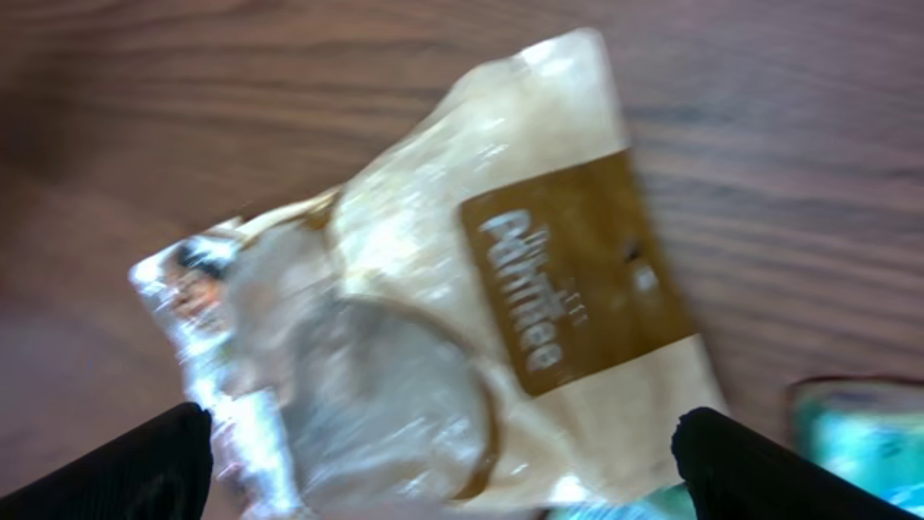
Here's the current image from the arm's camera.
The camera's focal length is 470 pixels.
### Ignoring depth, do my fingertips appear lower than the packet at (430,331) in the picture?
yes

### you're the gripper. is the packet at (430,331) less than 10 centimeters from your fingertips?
yes

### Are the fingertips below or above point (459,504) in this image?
above

